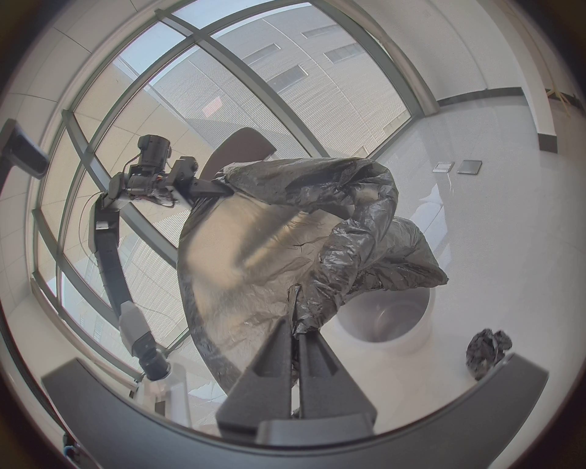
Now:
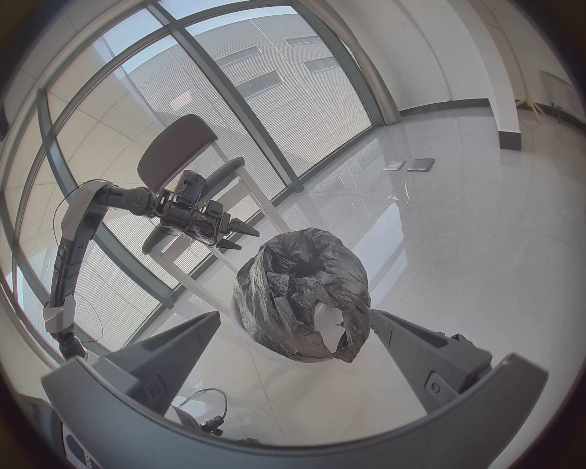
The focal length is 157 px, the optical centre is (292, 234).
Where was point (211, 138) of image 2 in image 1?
[271, 150]
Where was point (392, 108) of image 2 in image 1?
[429, 98]
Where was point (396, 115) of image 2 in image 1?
[434, 105]
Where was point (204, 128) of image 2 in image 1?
[262, 141]
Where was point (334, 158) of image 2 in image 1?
[378, 155]
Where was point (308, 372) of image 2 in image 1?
[380, 364]
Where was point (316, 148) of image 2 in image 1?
[359, 146]
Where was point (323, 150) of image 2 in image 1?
[366, 147]
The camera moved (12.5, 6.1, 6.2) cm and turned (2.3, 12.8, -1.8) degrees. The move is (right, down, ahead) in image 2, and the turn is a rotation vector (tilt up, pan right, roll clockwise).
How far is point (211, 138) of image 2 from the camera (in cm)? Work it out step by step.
In image 1: (271, 150)
Lens distortion: too large to triangulate
Estimated depth ≈ 58.1 cm
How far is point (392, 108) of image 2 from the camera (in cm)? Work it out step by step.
In image 1: (429, 98)
Lens distortion: too large to triangulate
Estimated depth ≈ 131.3 cm
